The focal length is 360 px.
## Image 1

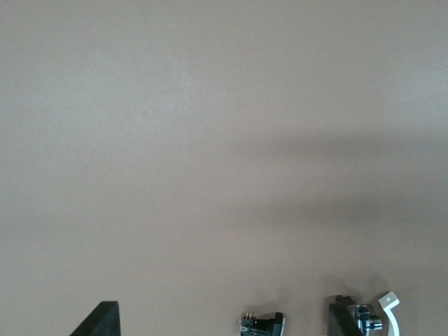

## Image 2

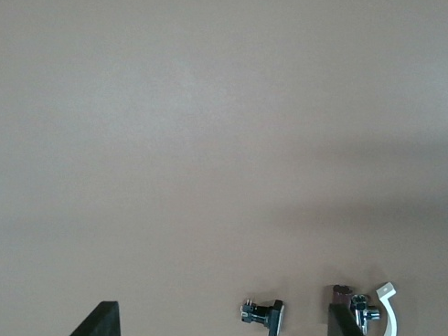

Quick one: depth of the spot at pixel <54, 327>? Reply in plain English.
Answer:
From the lens, the spot at pixel <54, 327> is about 610 millimeters away.
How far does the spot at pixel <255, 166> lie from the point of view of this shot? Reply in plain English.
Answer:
The camera is separated from the spot at pixel <255, 166> by 525 millimeters.
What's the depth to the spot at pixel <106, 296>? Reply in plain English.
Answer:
Relative to the camera, the spot at pixel <106, 296> sits at a depth of 588 millimeters.
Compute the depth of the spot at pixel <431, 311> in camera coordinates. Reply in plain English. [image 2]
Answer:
Along the camera's viewing axis, the spot at pixel <431, 311> is 508 millimeters out.
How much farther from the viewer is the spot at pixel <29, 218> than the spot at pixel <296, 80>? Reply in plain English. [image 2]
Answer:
The offset in depth of the spot at pixel <29, 218> relative to the spot at pixel <296, 80> is 90 millimeters.
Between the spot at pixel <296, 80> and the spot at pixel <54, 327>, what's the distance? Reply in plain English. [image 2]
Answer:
The segment joining the spot at pixel <296, 80> and the spot at pixel <54, 327> has a length of 572 millimeters.
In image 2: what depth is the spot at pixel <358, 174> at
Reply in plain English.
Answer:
Relative to the camera, the spot at pixel <358, 174> sits at a depth of 503 millimeters.
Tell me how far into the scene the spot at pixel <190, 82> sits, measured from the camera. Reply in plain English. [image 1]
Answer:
The spot at pixel <190, 82> sits 486 millimeters from the camera.
